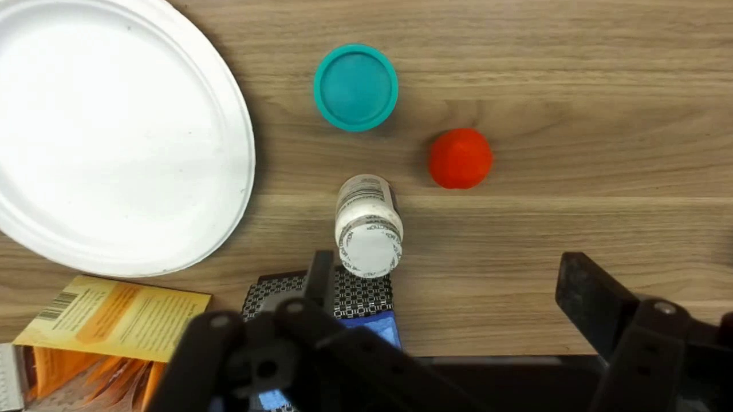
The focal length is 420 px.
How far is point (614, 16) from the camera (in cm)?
28.7
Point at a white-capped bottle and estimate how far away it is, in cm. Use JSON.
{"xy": [370, 229], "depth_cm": 25.1}
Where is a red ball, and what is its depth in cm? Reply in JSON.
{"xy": [460, 158], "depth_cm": 28.2}
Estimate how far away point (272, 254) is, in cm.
35.4
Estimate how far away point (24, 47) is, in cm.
27.7
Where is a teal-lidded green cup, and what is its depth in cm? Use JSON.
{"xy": [355, 87], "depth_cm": 25.1}
